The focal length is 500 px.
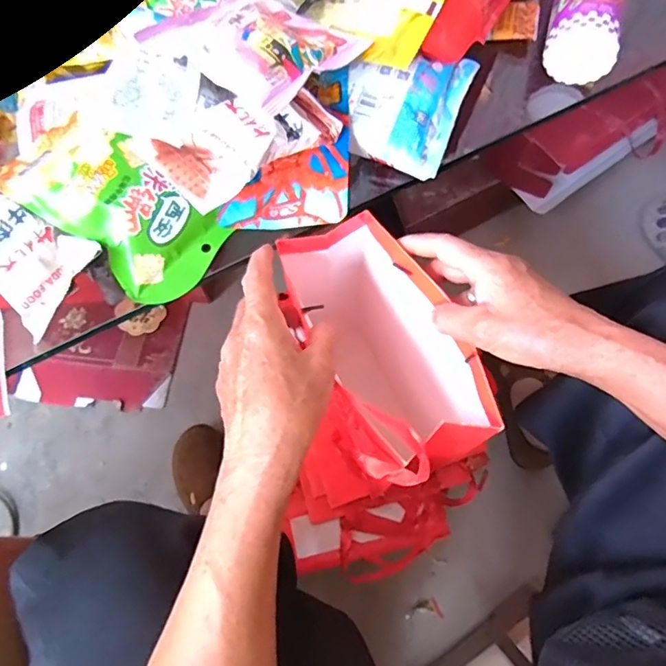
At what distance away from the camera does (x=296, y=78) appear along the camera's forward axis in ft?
1.119

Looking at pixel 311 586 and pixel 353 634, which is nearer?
pixel 353 634

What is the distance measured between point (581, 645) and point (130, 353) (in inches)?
30.09

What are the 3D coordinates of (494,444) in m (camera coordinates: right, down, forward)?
(0.253, 0.174, 0.782)

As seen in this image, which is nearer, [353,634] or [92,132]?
[92,132]

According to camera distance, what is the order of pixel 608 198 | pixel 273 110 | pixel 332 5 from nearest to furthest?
pixel 273 110 < pixel 332 5 < pixel 608 198

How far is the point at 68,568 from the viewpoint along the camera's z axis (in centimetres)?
27.5

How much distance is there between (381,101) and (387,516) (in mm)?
422

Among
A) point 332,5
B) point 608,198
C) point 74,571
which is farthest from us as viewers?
point 608,198

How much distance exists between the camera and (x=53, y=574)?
273mm

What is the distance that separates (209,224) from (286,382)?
163 mm

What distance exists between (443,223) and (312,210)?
58.0 centimetres

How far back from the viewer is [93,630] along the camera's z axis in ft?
0.870

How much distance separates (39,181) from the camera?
0.361 metres

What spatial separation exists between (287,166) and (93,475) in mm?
631

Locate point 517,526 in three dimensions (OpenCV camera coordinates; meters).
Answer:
(0.275, 0.288, 0.747)

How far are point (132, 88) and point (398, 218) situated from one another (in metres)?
0.501

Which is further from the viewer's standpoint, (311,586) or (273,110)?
(311,586)

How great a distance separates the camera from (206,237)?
0.386 metres

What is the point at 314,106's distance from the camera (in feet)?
1.254

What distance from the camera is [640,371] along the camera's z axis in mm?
288

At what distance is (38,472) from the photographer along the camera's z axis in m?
0.802

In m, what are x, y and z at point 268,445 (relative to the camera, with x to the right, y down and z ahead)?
(-0.035, 0.062, 0.273)
